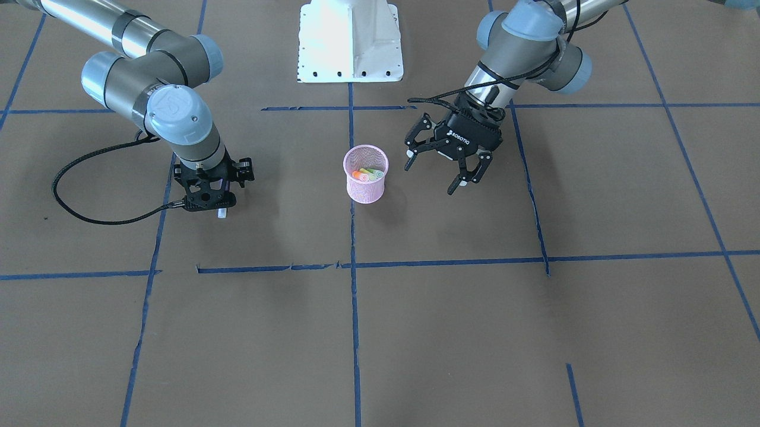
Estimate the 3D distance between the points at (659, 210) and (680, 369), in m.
0.342
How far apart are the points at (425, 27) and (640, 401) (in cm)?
99.6
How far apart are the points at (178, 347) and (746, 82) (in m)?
1.508
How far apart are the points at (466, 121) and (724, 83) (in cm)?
94.6
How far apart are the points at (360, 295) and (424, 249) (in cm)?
16.3
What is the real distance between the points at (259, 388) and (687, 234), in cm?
94.1
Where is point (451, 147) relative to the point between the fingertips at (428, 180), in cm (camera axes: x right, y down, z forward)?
3.4, -5.3, -4.9
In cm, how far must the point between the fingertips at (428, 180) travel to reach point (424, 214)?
14.5
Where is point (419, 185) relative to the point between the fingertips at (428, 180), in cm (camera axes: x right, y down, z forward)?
-0.1, -0.4, 16.5
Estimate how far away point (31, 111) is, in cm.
94.9
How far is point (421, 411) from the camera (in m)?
0.728
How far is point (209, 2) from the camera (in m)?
1.118
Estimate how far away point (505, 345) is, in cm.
78.2
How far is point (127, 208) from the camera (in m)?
0.863
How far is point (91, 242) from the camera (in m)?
0.830
